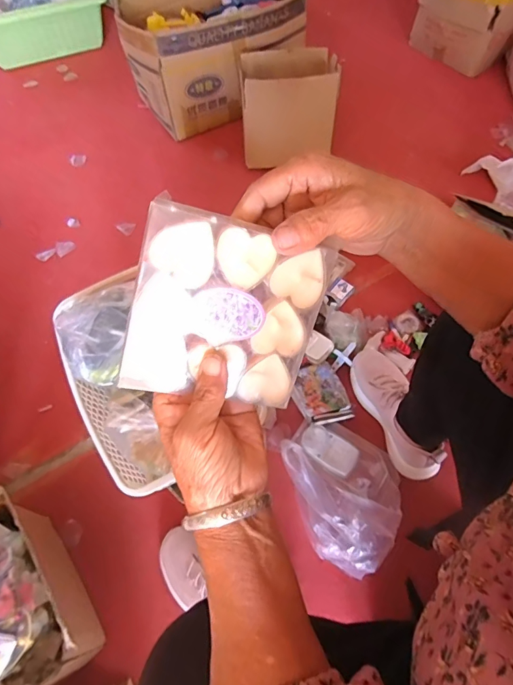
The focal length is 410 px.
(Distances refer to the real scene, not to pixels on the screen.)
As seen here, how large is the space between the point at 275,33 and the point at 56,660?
52.57 inches

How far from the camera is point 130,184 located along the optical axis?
1115 millimetres

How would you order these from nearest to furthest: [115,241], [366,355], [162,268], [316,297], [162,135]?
[162,268], [316,297], [366,355], [115,241], [162,135]

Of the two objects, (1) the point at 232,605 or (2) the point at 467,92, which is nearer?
(1) the point at 232,605

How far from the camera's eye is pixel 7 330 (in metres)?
0.939

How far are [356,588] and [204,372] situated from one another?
60.7 centimetres

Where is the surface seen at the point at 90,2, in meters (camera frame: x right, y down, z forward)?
(-0.536, -1.104, 1.315)

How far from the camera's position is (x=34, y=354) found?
90.6cm

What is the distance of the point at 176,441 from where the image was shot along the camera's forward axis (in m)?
0.256

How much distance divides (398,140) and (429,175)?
0.159 m

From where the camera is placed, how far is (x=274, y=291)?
0.859 feet

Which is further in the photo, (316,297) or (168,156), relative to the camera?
(168,156)

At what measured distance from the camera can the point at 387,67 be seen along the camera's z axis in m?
1.272

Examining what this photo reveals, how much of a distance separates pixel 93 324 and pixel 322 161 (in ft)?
1.153

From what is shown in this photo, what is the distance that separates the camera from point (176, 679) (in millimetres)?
301

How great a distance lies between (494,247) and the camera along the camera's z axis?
0.950ft

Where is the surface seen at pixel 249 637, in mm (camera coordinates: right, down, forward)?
(-3, 163, 237)

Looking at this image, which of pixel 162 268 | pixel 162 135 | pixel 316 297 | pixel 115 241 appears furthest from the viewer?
pixel 162 135

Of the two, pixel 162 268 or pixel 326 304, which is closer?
pixel 162 268

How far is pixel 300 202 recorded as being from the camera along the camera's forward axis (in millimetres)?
268

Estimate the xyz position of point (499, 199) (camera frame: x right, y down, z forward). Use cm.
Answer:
(62.0, -36.5, 102.8)

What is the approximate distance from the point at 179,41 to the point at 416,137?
2.350 ft

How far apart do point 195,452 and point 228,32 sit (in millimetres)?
1123
